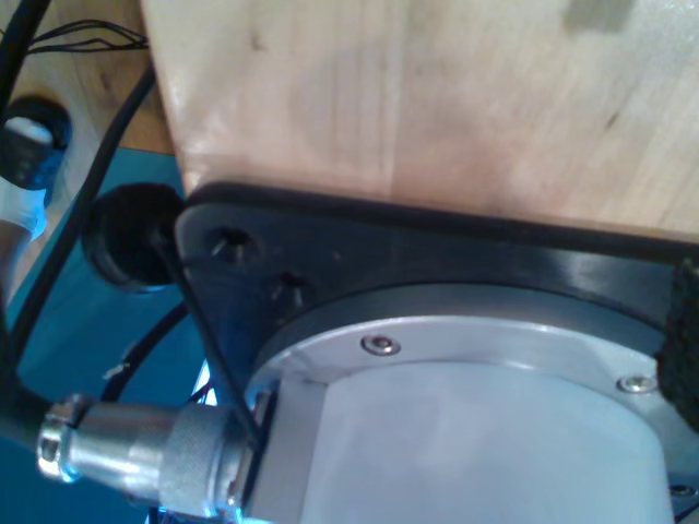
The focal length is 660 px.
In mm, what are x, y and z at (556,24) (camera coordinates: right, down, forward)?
(29, -34, 94)

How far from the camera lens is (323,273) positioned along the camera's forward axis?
0.14 m

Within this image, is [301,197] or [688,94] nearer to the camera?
[688,94]

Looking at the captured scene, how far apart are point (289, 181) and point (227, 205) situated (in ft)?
0.04

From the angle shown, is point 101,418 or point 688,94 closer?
point 688,94

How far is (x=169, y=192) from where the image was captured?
14.6 centimetres

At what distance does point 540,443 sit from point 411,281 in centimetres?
3.9

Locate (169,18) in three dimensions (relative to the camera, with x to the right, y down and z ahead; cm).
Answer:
(-2.8, -3.9, 10.5)

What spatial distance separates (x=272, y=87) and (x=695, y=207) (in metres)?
0.07

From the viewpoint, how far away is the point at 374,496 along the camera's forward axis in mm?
124

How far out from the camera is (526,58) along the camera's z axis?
0.10 meters

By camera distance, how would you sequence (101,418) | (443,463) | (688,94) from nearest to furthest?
(688,94), (443,463), (101,418)

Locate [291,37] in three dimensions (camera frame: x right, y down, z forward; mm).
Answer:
(-9, -35, 103)

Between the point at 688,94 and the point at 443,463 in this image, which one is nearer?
the point at 688,94

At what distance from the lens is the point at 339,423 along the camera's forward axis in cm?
14.0

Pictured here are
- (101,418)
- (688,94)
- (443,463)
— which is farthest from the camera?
(101,418)

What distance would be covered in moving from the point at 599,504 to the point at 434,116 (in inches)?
3.01

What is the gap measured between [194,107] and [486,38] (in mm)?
51

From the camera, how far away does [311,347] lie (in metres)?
0.15

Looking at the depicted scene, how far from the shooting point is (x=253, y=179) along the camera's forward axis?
0.421 feet

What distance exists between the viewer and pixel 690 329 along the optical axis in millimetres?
121

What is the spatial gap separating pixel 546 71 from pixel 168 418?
0.11m

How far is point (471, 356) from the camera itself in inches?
5.44
